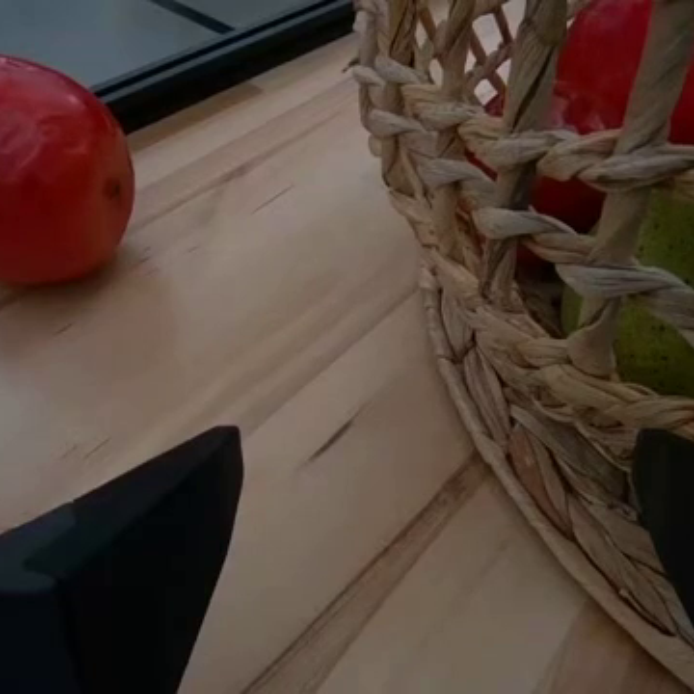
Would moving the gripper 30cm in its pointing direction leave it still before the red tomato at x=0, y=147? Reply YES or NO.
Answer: NO
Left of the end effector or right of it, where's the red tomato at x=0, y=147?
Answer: Left
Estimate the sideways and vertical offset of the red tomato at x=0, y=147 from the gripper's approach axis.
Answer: Left: 14.3cm, up: 4.9cm
